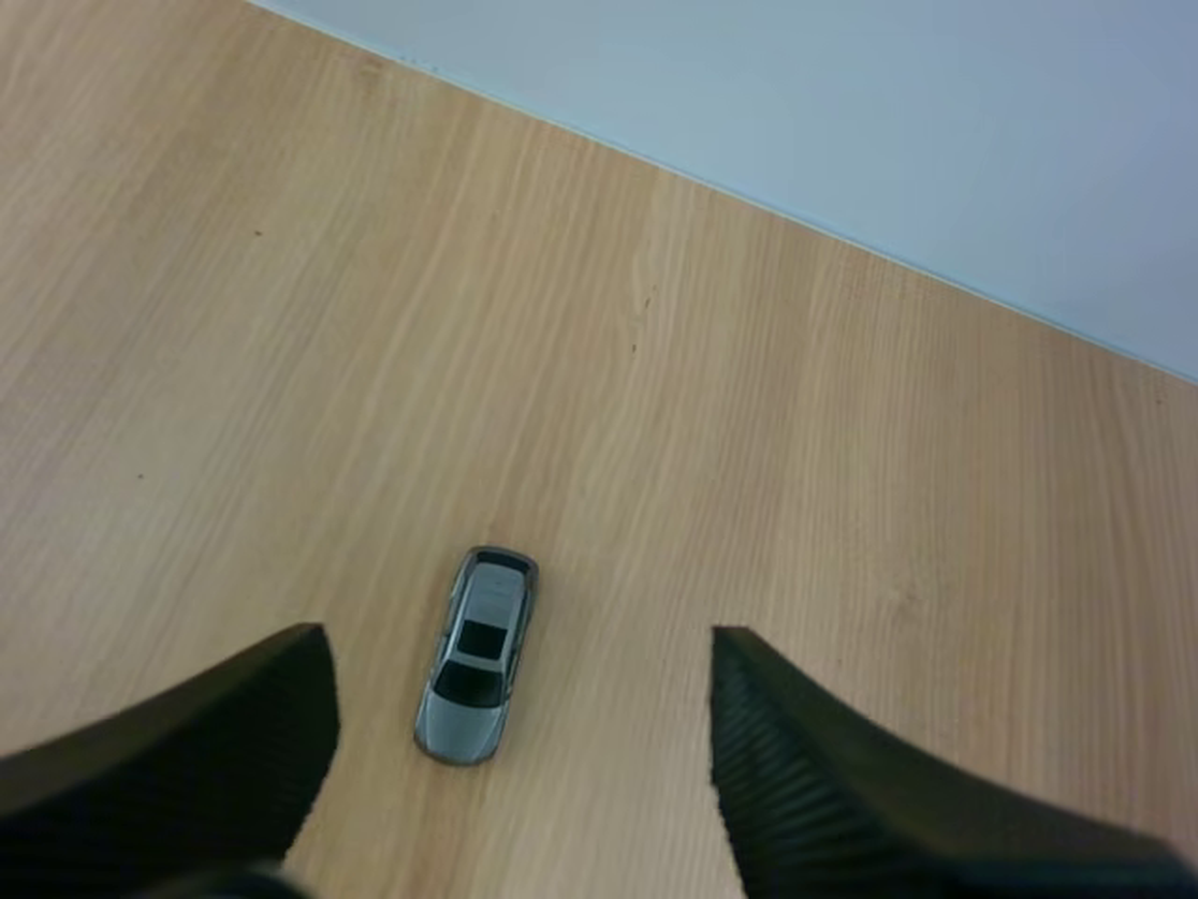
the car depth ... 0.22m.
